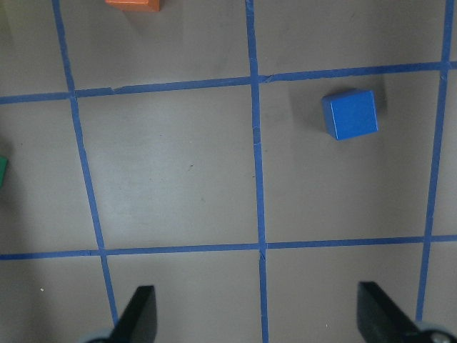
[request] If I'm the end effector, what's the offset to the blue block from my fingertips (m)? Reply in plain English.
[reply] You'd move 0.125 meters to the right, 0.105 meters up and 0.238 meters forward.
